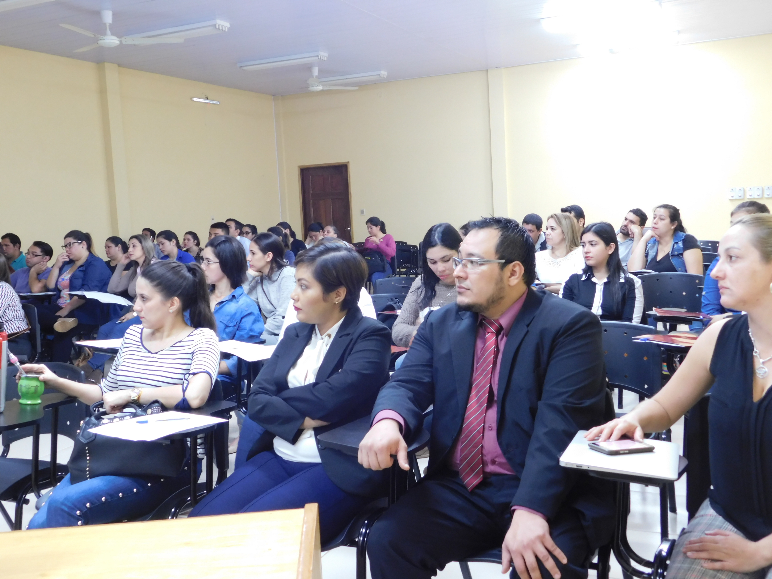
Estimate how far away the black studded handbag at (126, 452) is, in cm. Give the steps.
Opposite edges: (73, 445), (186, 445)
Actual size ≈ 32.8 cm
Size in the image = 186 - 73 = 113 px
Focal length ≈ 660 px
Distance = focal length * actual size / size in the image = 660 * 32.8 / 113 = 191.6 cm
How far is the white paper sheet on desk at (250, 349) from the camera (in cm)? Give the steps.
Opposite edges: (218, 344), (273, 352)
Actual size ≈ 23.6 cm
Size in the image = sqrt((273 - 218)^2 + (352 - 344)^2) = 56 px
Distance = focal length * actual size / size in the image = 660 * 23.6 / 56 = 278.1 cm
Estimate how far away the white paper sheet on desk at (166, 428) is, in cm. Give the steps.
Opposite edges: (88, 430), (227, 421)
Actual size ≈ 38.5 cm
Size in the image = sqrt((227 - 88)^2 + (430 - 421)^2) = 139 px
Distance = focal length * actual size / size in the image = 660 * 38.5 / 139 = 182.8 cm
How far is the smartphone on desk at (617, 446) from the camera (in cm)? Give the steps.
Opposite edges: (591, 449), (650, 444)
Actual size ≈ 12.7 cm
Size in the image = sqrt((650 - 591)^2 + (449 - 444)^2) = 59 px
Distance = focal length * actual size / size in the image = 660 * 12.7 / 59 = 142.1 cm
